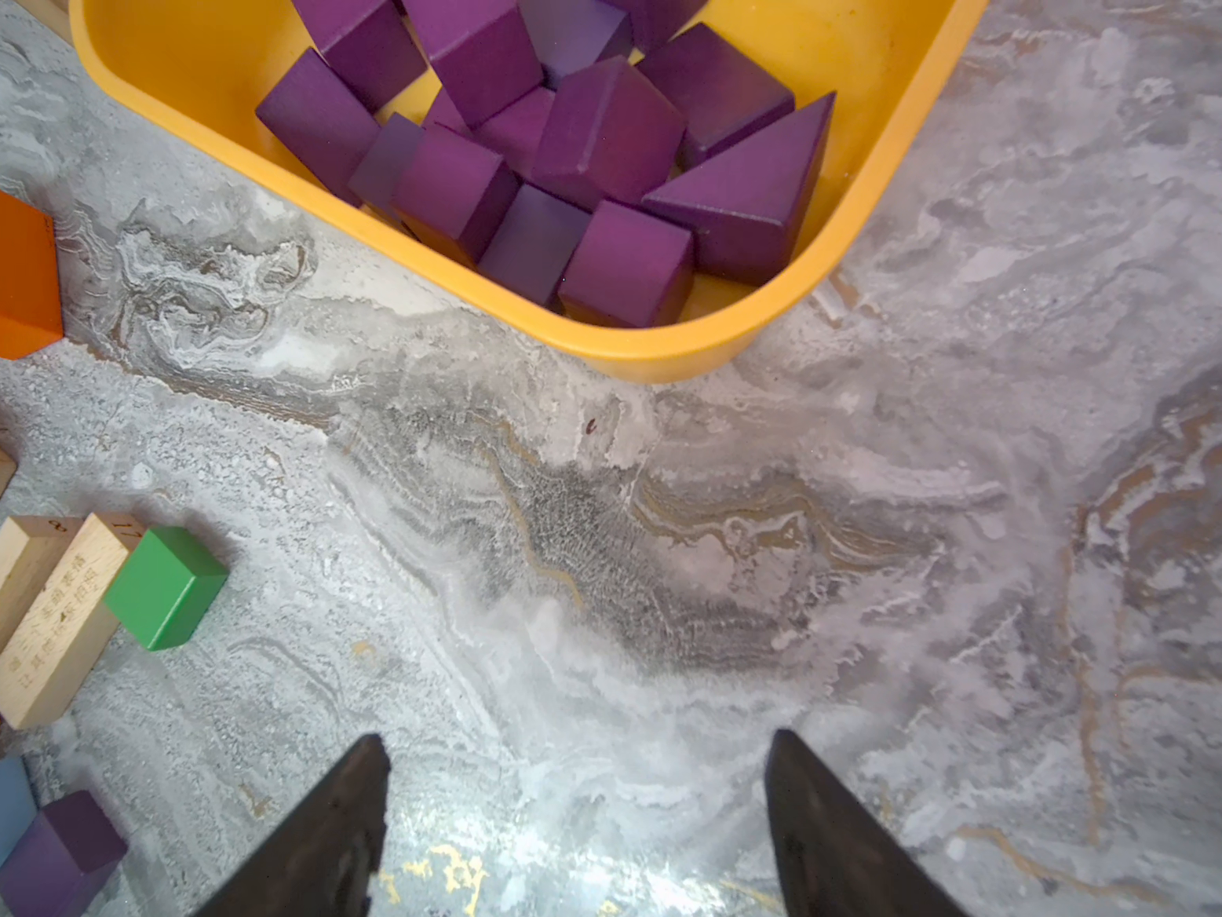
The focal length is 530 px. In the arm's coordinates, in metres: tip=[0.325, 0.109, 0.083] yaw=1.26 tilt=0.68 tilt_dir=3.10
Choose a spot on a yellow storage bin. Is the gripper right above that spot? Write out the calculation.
Yellow storage bin: pixel (630, 351)
Going straight down, the gripper lands at: (617, 683)
Offset right in the picture ≈ 0.011 m
Offset up in the picture ≈ 0.074 m
Picture right, in the arm's axes = (cos(yaw), sin(yaw)) = (cos(1.26), sin(1.26)) = (0.306, 0.952)
Picture up, in the arm's axes = (-sin(yaw), cos(yaw)) = (-0.952, 0.306)
Move = offset right · picture right + offset up · picture up = 0.011 · (0.306, 0.952) + 0.074 · (-0.952, 0.306) = (-0.067, 0.033) m
Target = tip + move = (0.325, 0.109) + (-0.067, 0.033) = (0.258, 0.142) m
Distance to move = √((-0.067)² + 0.033²) = 0.075 m
Lined up (within 0.02 m)? 0.075 ≥ 0.02, so no
